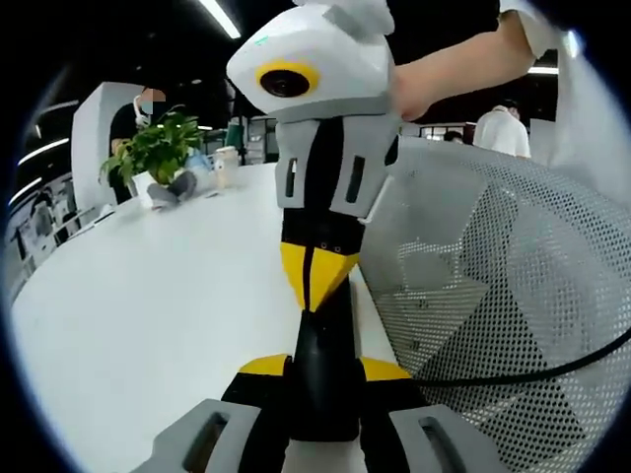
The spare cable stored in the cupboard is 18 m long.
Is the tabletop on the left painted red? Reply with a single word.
No

If I'm looking through this camera, how far away is the point at (278, 322)?
Around 16.0 centimeters

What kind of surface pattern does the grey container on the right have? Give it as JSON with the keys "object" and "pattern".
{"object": "grey container", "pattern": "perforated mesh with many small holes"}

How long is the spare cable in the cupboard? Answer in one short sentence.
The spare cable is 18 m long.

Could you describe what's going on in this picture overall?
A wide, fisheye view shows a white table in an indoor workspace, with a white, black and yellow device in the middle being held from above by someone's hand. A leafy potted plant stands further back on the table, and a grey perforated mesh container is on the right. People and bright strip lights are visible in the background.

Camera distance of the point at (224, 344)?
Around 13.6 centimeters

